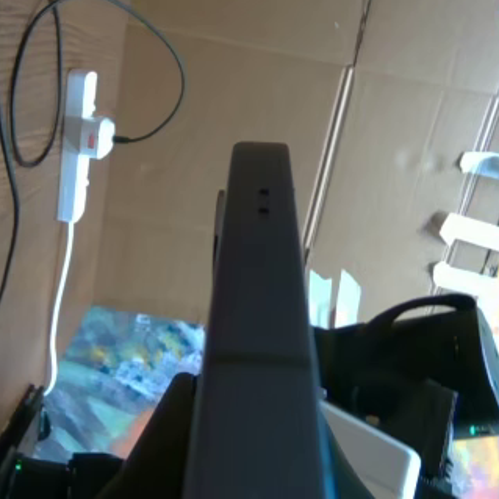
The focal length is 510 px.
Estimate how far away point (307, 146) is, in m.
1.02
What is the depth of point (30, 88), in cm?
51.5
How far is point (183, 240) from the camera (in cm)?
108.6
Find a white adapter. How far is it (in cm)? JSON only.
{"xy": [88, 132], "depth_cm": 65.3}
